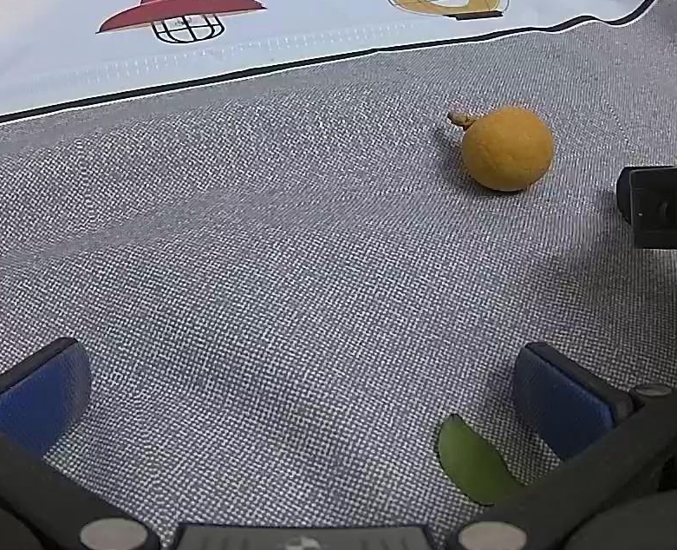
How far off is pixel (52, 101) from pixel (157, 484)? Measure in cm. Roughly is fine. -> 17cm.
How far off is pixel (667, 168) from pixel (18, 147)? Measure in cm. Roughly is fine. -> 20cm.
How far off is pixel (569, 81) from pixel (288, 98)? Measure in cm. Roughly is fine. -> 12cm.
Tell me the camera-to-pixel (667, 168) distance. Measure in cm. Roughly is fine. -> 14cm.
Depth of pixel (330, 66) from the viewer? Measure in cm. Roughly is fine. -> 25cm.
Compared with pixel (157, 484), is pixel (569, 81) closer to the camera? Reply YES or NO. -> NO.
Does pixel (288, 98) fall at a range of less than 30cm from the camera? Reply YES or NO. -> YES.
